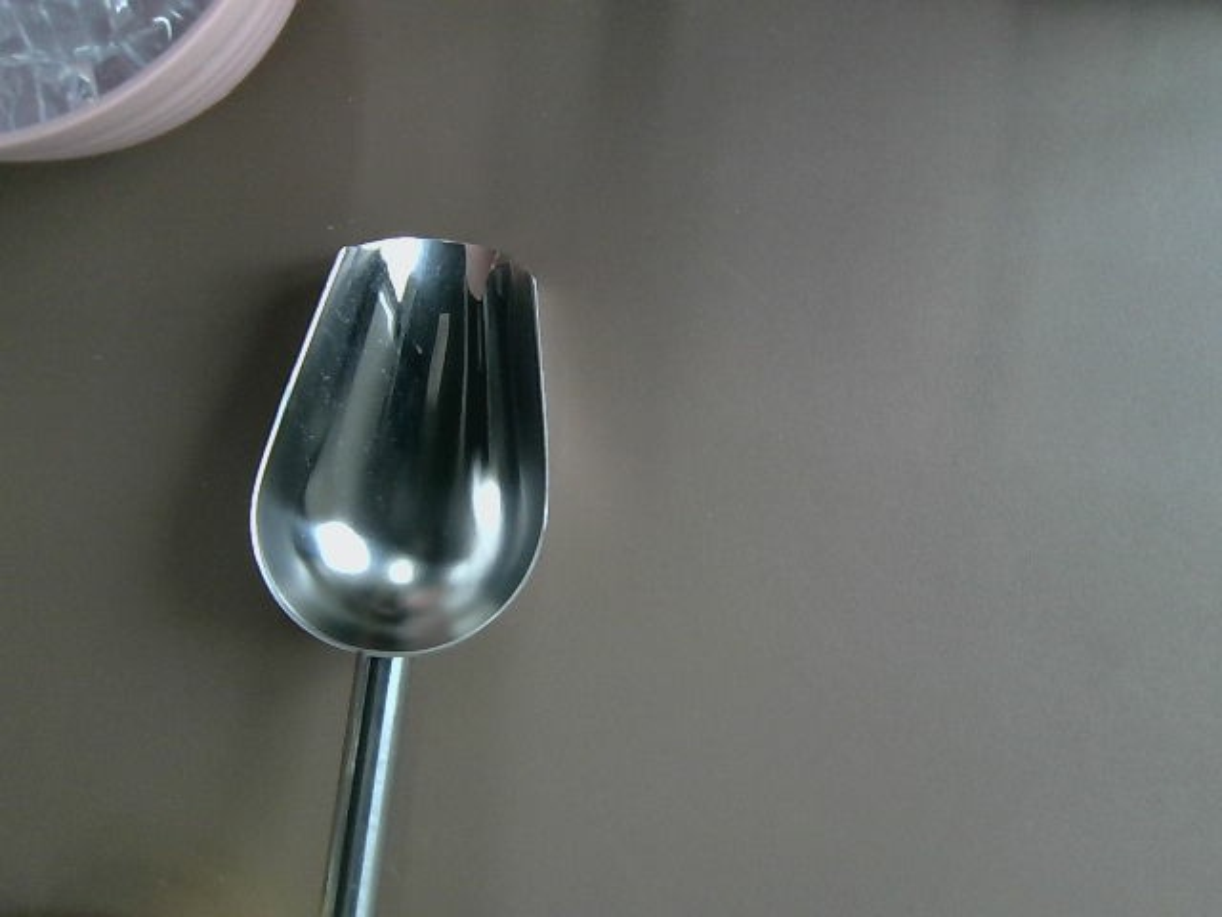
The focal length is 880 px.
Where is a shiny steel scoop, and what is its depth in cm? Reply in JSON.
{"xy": [405, 459], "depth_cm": 31.3}
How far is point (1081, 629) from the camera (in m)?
0.342
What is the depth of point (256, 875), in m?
0.343
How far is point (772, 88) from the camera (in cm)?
33.0
